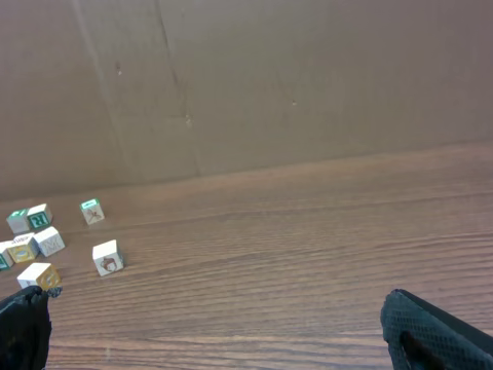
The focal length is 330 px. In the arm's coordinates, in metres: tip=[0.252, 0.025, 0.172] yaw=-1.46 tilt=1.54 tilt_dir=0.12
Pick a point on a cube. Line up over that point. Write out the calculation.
Cube: pixel (109, 261)
Going straight down, the gripper lands: below the picture
Gap right in the picture ≈ -0.184 m
Gap up in the picture ≈ 0.262 m
Picture right, in the arm's axes = (cos(yaw), sin(yaw)) = (cos(-1.46), sin(-1.46)) = (0.111, -0.994)
Picture up, in the arm's axes = (-sin(yaw), cos(yaw)) = (0.994, 0.111)
Move = gap right × picture right + gap up × picture up = -0.184 × (0.111, -0.994) + 0.262 × (0.994, 0.111) = (0.240, 0.212) m
Target = tip + move = (0.252, 0.025) + (0.240, 0.212) = (0.492, 0.237) m
Distance to move = √(0.240² + 0.212²) = 0.320 m
Already lined up (within 0.02 m)? 0.320 ≥ 0.02, so no
